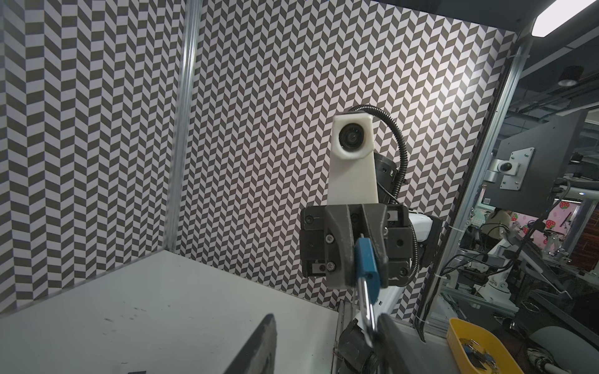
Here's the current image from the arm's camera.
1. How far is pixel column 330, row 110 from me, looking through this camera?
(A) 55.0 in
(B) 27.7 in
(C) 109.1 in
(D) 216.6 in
B
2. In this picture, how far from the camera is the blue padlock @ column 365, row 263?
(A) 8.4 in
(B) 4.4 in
B
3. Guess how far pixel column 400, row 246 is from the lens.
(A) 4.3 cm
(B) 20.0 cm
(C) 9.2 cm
B
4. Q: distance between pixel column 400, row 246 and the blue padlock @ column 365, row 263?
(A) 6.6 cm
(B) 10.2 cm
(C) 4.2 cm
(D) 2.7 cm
B
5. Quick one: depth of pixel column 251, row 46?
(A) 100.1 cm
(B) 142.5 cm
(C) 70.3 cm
C
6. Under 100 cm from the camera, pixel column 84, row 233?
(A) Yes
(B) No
A
